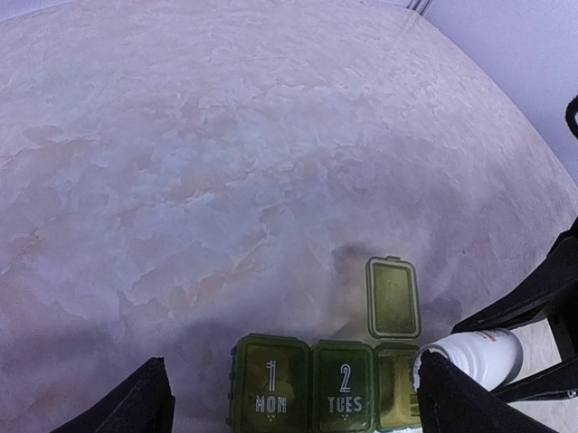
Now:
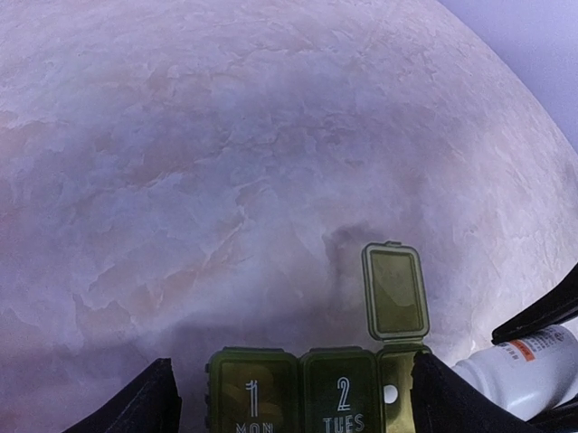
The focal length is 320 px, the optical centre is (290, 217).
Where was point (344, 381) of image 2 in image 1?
[346, 368]
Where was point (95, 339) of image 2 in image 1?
[136, 329]
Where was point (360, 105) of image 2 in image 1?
[367, 138]
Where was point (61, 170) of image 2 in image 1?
[106, 183]
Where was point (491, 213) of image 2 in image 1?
[483, 237]
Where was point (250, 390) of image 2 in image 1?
[269, 368]
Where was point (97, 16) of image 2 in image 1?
[131, 44]
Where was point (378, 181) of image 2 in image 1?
[380, 206]
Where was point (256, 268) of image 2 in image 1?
[275, 276]
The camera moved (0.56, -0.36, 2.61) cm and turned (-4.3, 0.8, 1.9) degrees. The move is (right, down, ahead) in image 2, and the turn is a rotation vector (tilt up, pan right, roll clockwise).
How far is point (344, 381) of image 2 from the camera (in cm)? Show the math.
In image 1: (346, 368)
Lens distortion: too large to triangulate
Depth by eye ≈ 9.5 cm
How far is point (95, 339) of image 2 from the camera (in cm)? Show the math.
In image 1: (136, 329)
Lens distortion: too large to triangulate
Depth by eye ≈ 9.7 cm
